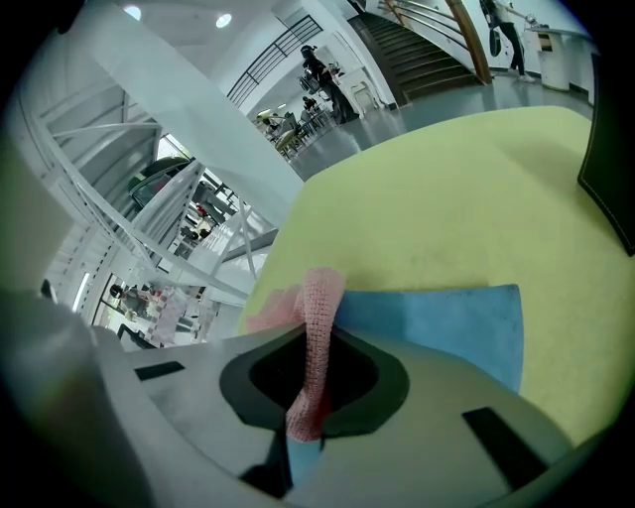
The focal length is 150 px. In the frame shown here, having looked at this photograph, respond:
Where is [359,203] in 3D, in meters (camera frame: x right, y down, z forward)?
(0.048, -0.055, 0.174)

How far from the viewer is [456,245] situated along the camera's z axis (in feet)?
0.28

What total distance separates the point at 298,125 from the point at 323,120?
0.80m

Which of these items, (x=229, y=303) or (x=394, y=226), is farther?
(x=229, y=303)

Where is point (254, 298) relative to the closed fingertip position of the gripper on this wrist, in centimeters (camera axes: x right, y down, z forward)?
(-8.6, 1.7, 9.4)

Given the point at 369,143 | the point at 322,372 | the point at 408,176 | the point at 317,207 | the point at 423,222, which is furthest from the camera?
the point at 369,143

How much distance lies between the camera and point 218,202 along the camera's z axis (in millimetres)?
2550

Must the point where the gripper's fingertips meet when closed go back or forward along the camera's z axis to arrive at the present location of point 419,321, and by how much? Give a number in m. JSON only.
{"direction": "back", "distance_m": 0.035}

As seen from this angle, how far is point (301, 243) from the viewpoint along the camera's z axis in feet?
0.67

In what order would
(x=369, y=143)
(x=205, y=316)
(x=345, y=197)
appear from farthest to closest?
1. (x=205, y=316)
2. (x=369, y=143)
3. (x=345, y=197)

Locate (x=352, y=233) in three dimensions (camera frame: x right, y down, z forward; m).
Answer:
(0.035, -0.017, 0.156)

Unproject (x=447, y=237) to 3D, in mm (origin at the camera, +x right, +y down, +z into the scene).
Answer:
(97, -9, 93)

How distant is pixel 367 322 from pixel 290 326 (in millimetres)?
51

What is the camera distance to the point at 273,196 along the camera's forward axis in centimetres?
72.6

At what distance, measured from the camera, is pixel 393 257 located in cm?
11.5

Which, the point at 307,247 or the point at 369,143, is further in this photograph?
the point at 369,143

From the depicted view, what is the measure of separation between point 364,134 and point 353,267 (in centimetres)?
196.7

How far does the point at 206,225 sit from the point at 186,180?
438.3cm

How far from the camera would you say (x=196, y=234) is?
402.3 centimetres

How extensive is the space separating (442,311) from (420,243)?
5.6 centimetres

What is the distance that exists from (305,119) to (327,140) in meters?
2.63

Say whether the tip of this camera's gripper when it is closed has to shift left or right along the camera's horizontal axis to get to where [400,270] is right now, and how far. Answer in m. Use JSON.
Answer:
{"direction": "right", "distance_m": 0.068}

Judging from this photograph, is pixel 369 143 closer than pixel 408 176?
No

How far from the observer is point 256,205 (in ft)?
2.48

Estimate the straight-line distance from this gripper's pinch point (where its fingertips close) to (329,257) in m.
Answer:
0.07

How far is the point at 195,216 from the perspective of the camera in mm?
3982

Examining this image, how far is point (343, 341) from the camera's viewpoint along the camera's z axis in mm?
77
